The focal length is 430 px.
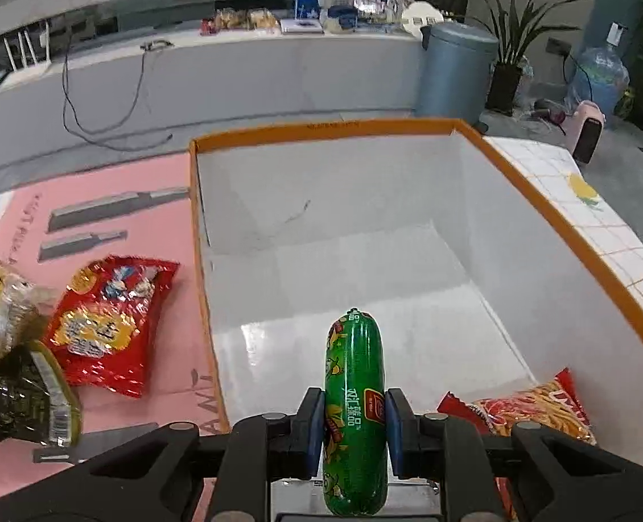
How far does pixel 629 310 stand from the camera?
18.3 cm

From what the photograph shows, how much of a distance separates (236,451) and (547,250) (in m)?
0.235

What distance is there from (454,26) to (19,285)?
1481 millimetres

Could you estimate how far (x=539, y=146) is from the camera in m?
0.558

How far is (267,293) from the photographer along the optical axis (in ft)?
1.061

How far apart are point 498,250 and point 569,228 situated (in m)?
0.080

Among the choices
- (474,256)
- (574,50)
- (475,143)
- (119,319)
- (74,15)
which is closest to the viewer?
(119,319)

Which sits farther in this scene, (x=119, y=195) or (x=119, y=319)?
(x=119, y=195)

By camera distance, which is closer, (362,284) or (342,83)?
(362,284)

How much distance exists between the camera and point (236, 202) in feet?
1.044

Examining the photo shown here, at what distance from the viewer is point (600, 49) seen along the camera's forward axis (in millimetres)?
1649

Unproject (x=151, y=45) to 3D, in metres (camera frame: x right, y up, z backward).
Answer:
(-0.599, 0.753, -1.254)

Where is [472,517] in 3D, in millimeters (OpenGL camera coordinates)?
(24, -42, -57)

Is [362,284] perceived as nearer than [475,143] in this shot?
No

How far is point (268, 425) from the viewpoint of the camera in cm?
9.8

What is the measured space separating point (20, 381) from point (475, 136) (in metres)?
0.375

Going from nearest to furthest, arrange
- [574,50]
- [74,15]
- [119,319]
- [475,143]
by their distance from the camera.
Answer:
1. [119,319]
2. [475,143]
3. [74,15]
4. [574,50]

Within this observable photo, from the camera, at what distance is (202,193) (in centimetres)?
30.2

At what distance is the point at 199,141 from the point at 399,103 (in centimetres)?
144.0

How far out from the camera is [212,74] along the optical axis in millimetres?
1314

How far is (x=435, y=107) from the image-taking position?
143.3cm

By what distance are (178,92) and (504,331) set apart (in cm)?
136.4

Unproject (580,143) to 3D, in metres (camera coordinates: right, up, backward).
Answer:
(0.955, 0.469, -1.345)
